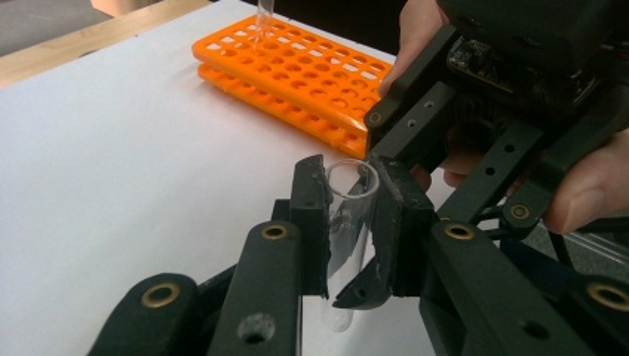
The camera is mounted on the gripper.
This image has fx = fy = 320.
Give me the depth of the point at <189, 221>. Use millimeters. A rough figure will do. ~251 mm
Please identify which of the orange rack seen at <297, 70> and the point at <165, 244> is nearest the camera. the point at <165, 244>
From where this photo was taken, how far away is the point at <585, 106>? Use millimeters. A rough figure will do. ~102 mm
Is the point at <215, 229> at less than 100 mm from the camera? Return a boolean. false
What's the distance to the point at <503, 278> from the camera position? Use millimeters. A rough figure will do. ~58 mm
Is the point at <456, 273> nearer to the point the photo was taken from than the point at <414, 181>? Return a boolean. true
Distance of the point at <585, 106> relative to the orange rack seen at <297, 70>? Use millimeters. A rough figure will do. ~273 mm
